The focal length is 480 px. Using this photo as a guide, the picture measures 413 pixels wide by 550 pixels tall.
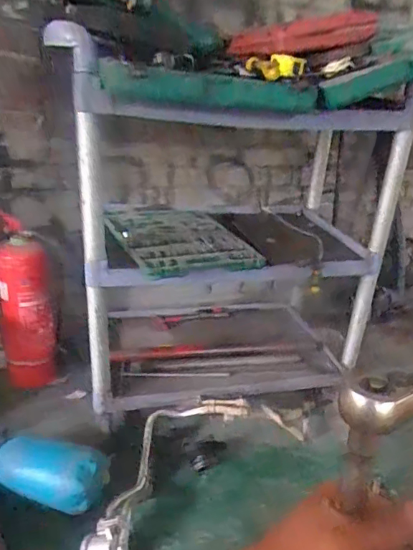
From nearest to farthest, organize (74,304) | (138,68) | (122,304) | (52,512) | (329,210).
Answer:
(138,68) < (52,512) < (74,304) < (122,304) < (329,210)

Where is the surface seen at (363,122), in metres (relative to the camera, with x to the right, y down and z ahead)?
(0.336, -0.323, 1.044)

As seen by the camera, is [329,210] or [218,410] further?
[329,210]

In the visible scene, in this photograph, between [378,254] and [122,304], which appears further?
[122,304]

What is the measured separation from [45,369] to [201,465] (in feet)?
1.631

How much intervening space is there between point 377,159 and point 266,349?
0.719 m

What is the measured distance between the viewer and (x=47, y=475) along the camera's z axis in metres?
0.940

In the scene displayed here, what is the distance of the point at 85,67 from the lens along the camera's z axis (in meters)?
0.853

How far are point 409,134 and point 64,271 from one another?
2.816 feet

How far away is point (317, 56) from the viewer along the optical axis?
1.059 meters

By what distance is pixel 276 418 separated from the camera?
3.725 feet

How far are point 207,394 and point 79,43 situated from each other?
2.542ft

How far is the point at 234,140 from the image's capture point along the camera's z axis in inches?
55.16

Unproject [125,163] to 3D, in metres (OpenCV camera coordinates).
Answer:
(-0.222, -0.303, 1.383)

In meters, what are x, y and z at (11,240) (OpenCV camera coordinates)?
(-0.464, -0.078, 1.202)

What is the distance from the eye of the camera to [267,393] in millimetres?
1203

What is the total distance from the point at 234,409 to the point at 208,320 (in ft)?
1.353

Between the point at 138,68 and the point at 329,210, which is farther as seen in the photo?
the point at 329,210

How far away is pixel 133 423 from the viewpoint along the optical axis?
3.894 ft

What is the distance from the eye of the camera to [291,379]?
1229mm

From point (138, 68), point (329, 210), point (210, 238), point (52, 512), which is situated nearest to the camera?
point (138, 68)

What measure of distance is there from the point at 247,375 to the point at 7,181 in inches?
31.07

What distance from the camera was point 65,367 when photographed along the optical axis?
1.282m
